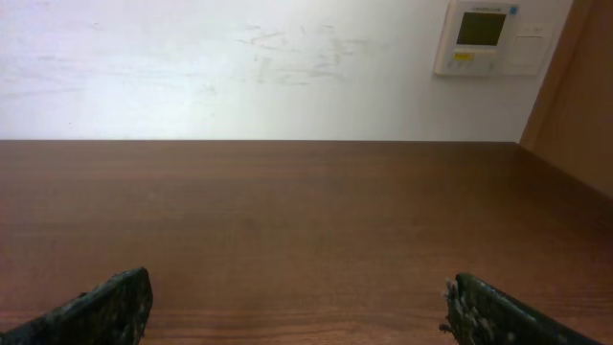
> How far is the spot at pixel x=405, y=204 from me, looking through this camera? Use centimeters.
45.2 centimetres
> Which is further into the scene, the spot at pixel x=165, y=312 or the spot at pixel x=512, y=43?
the spot at pixel x=512, y=43
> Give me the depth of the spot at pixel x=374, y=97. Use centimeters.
61.3 centimetres
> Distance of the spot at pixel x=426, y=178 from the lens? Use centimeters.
52.4 centimetres
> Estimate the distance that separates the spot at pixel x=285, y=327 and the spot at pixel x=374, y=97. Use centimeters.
47.1 centimetres
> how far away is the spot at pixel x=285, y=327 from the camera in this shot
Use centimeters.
27.0 centimetres
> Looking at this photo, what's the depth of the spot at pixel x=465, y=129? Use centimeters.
67.0 centimetres
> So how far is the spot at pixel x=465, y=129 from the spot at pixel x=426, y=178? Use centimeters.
22.9 centimetres
